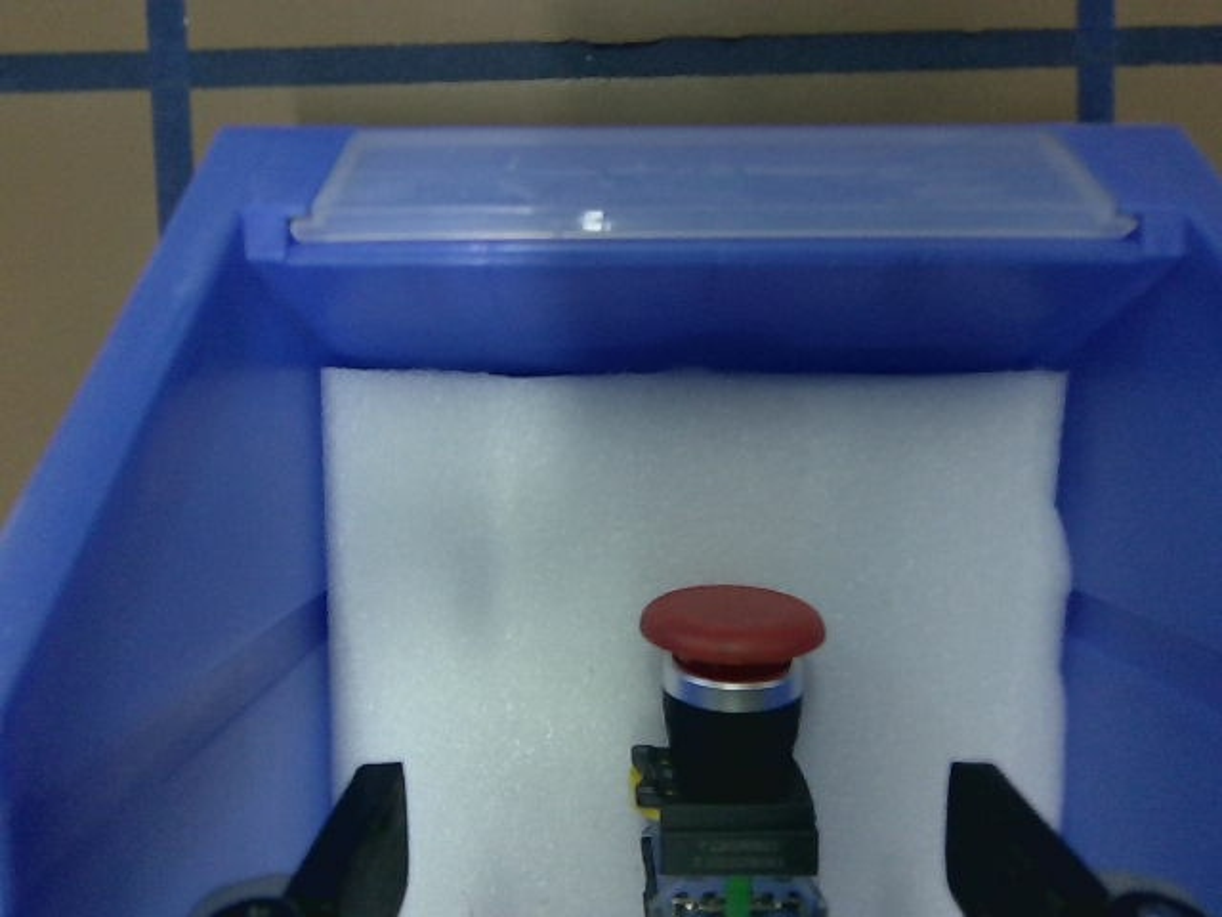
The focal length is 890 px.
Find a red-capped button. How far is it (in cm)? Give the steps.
Pixel: (715, 625)
Edge pixels: (640, 626), (823, 626)
Size in pixels = 823 - 640 = 183 px
Physical size ≈ 3.8 cm
Depth = focal length * physical size / size in pixels = 890 * 3.8 / 183 = 18.5 cm
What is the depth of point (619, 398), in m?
0.204
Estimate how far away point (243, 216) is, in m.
0.165
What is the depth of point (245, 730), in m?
0.166
